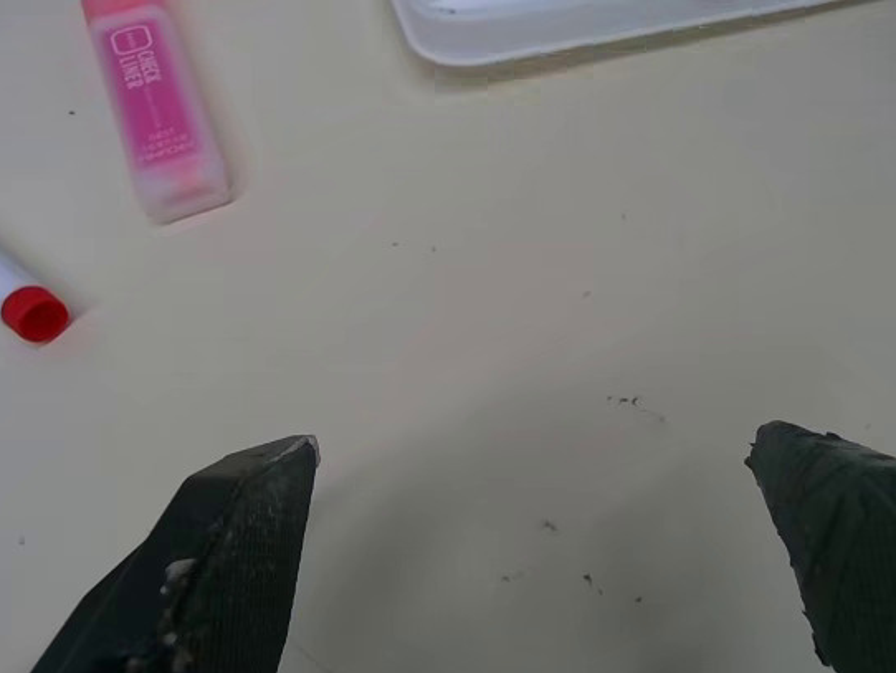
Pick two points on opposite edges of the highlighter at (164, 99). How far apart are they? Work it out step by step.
Actual span ≈ 2.6 cm
Endpoints: (116, 115), (199, 88)
Span in the image = √((199 - 116)² + (115 - 88)²) = 87 px
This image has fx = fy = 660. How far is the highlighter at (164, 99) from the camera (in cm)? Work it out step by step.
Depth = focal length × actual span / span in the image = 660 × 2.6 / 87 = 19.7 cm
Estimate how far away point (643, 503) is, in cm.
15.6
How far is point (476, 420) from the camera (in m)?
0.166
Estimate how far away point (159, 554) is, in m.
0.065
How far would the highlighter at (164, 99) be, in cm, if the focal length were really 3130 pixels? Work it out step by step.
Depth = focal length × actual span / span in the image = 3130 × 2.6 / 87 = 93.5 cm
